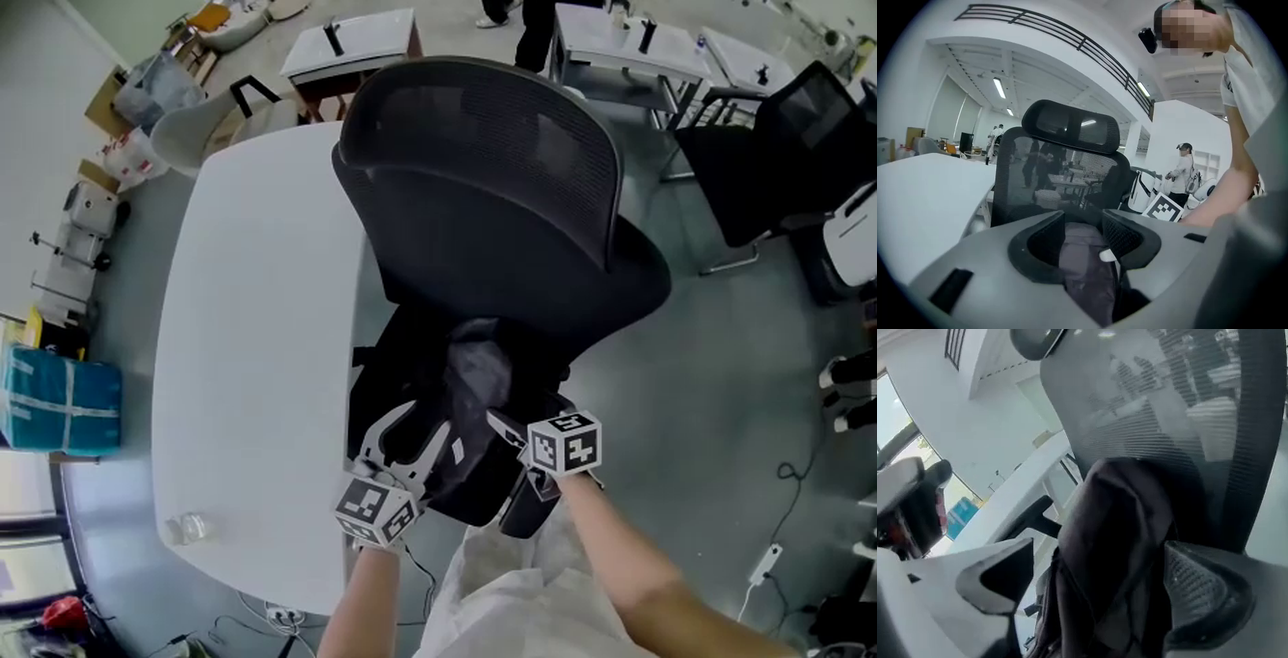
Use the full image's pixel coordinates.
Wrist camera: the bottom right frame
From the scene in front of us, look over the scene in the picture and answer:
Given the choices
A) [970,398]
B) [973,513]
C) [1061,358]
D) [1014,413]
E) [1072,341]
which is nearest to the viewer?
[1072,341]

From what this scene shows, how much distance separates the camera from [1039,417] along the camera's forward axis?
338.9cm

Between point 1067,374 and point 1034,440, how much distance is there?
3.423m

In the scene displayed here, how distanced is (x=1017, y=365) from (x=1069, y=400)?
428.7 centimetres

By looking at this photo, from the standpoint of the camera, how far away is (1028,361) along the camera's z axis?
9.871 ft

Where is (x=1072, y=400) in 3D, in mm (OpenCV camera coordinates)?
(-28, -214, 299)

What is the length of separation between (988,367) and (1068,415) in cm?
348.1

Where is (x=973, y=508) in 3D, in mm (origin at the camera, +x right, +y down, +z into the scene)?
(-1500, 242, 1825)

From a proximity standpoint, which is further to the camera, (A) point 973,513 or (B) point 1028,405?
(B) point 1028,405

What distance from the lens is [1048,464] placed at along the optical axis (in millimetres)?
424

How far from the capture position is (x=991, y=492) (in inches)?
109.34

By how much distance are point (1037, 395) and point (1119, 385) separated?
4.180 meters

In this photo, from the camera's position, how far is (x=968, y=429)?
2391 mm

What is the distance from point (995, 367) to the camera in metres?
2.216

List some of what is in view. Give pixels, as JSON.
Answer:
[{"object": "upright bag", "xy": [1112, 553]}]

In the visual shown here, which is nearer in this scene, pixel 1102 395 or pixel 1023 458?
pixel 1102 395

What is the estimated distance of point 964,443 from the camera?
2.371 meters

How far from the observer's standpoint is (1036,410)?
10.927 feet
